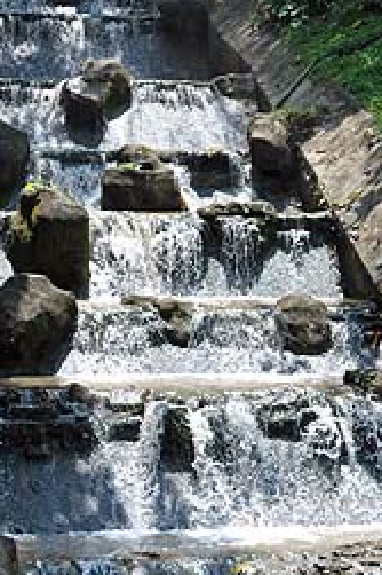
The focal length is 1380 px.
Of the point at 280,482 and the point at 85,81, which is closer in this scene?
the point at 280,482

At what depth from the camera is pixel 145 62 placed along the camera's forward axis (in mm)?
21982

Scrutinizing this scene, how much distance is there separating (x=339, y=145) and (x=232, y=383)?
16.7ft

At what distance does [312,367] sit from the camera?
41.6ft

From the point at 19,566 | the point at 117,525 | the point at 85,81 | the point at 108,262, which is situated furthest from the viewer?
the point at 85,81

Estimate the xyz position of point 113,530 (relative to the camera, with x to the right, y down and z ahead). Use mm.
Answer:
(-597, 1862, 10564)

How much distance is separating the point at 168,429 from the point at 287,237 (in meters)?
4.17

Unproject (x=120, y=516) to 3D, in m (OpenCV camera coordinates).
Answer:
(-0.55, 1.77, 10.68)

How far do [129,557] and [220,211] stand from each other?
5947 mm

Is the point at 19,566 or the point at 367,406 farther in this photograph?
the point at 367,406

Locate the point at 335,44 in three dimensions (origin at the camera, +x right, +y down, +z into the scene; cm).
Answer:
(195, -329, 1885)

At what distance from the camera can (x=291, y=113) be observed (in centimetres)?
1743

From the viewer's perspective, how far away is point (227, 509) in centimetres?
1079

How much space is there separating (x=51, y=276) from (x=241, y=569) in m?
5.23

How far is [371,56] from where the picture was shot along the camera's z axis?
17.9 metres

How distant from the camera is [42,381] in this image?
12103 millimetres

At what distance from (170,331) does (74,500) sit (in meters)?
2.41

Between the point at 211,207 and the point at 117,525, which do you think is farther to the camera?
the point at 211,207

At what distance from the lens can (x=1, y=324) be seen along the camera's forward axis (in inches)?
482

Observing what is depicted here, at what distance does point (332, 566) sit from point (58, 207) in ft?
18.4

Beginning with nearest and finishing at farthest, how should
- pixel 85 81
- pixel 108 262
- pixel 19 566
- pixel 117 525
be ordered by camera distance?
pixel 19 566 < pixel 117 525 < pixel 108 262 < pixel 85 81

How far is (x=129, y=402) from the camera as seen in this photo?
11.1m

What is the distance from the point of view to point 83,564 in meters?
9.07
